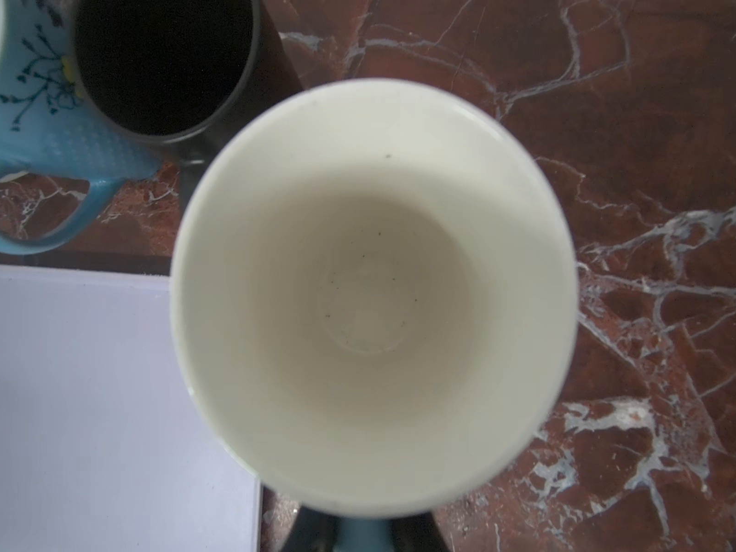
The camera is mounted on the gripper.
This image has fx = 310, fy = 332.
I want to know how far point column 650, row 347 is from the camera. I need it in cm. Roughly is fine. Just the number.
19

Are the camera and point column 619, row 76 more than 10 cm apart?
yes

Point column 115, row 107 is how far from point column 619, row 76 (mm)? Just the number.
273

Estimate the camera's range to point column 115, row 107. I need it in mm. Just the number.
126

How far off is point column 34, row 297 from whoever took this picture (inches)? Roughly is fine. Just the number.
9

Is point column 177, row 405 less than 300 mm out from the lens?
yes

